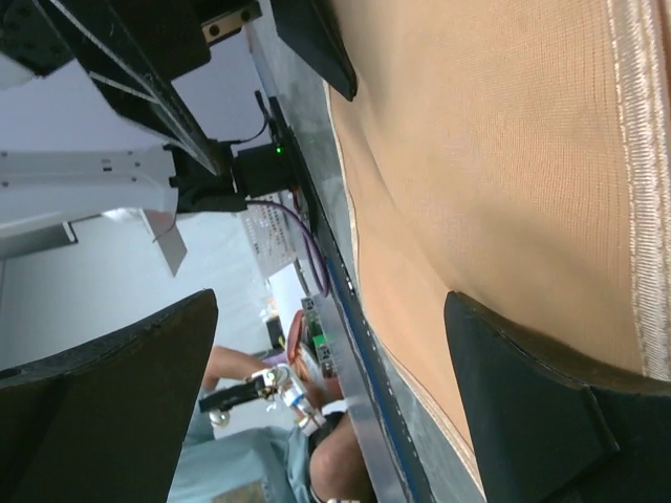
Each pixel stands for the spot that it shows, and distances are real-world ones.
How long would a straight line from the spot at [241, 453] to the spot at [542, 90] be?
124.9 cm
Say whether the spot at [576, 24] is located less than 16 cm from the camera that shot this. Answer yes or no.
Yes
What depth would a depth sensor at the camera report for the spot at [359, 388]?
52.0 cm
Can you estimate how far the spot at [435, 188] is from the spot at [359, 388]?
42.6 cm
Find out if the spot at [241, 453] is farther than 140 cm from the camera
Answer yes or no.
No
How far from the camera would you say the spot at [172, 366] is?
11.3 cm
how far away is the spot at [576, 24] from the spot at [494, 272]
6.7 cm
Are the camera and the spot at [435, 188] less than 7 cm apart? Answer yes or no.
No
